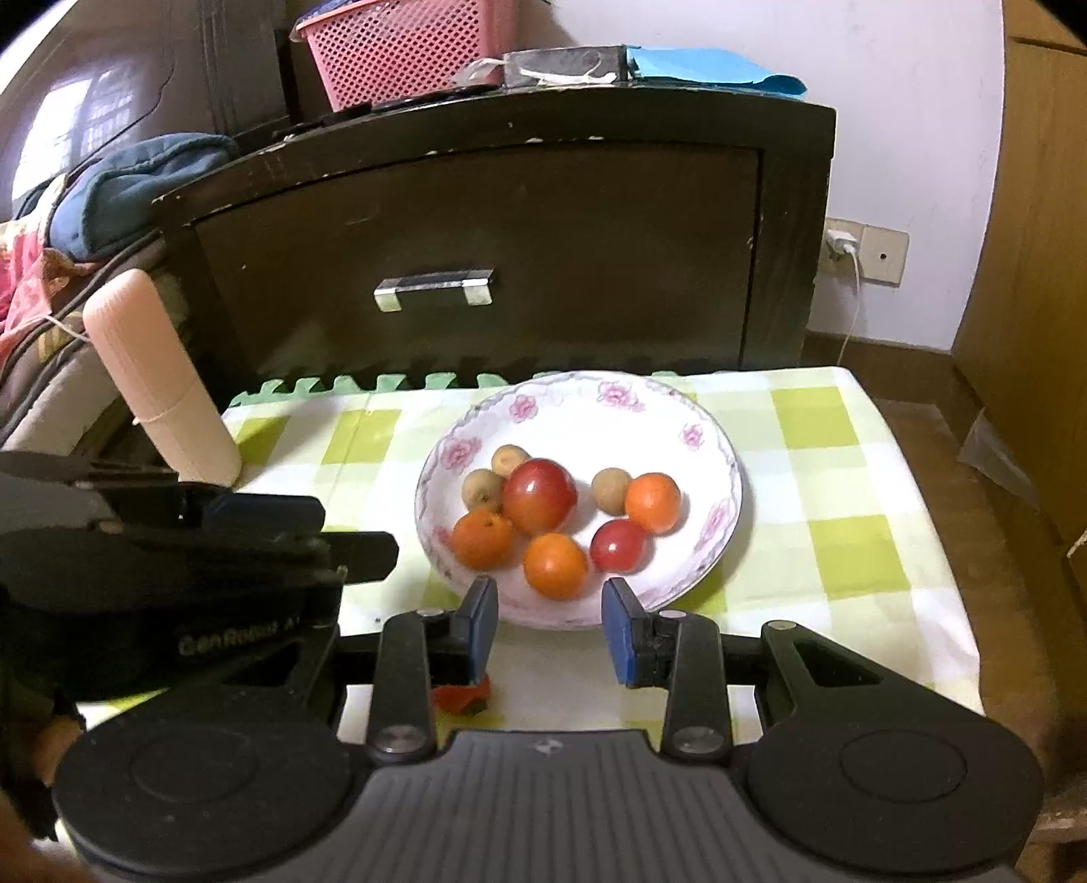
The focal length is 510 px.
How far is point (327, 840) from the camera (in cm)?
3.7
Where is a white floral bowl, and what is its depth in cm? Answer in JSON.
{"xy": [713, 475], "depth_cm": 28.1}
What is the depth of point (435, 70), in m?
0.415
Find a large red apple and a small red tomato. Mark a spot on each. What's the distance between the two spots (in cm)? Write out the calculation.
Large red apple: pixel (540, 494), depth ≈ 26.6 cm
Small red tomato: pixel (619, 546), depth ≈ 25.6 cm
Offset in the image plane ≈ 4.8 cm
Depth offset = 26.6 − 25.6 = 1.0 cm
Straight-line distance = √(offset in the image plane² + depth offset²) = √(4.8² + 1.0²) = 4.9 cm
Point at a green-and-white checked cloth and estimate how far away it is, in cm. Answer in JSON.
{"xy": [842, 490], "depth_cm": 28.4}
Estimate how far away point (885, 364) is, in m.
0.732
